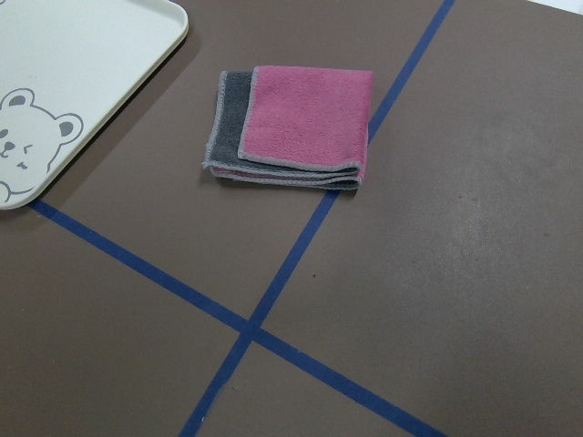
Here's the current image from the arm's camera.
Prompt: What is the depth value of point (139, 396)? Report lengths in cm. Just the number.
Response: 28.6

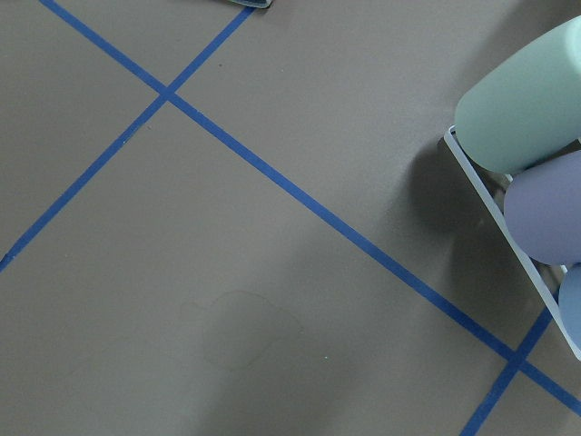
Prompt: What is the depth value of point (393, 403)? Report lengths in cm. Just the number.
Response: 34.1

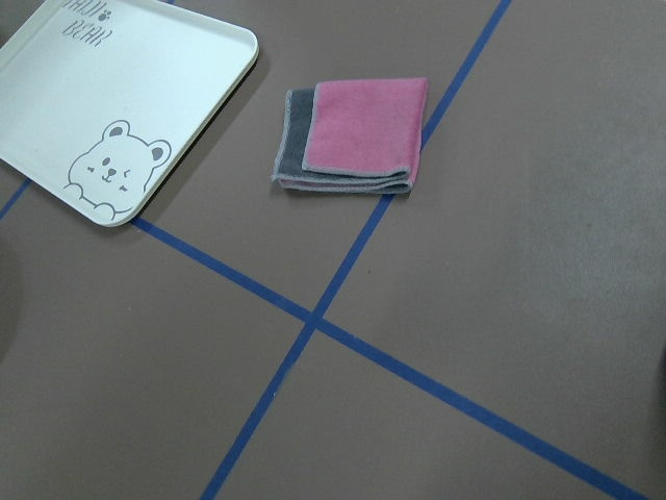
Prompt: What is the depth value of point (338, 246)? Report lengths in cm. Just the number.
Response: 41.3

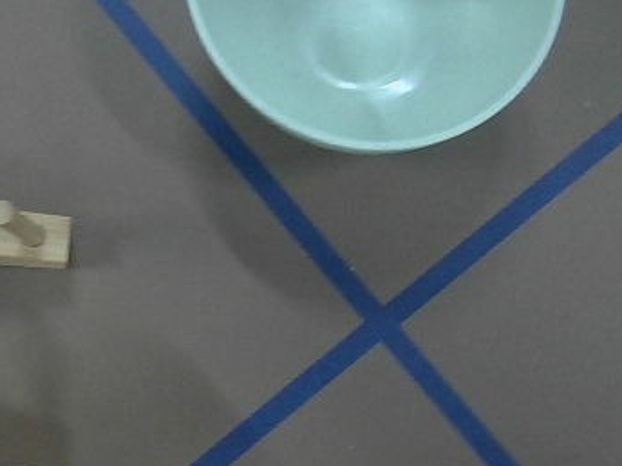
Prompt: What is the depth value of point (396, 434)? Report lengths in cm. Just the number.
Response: 33.3

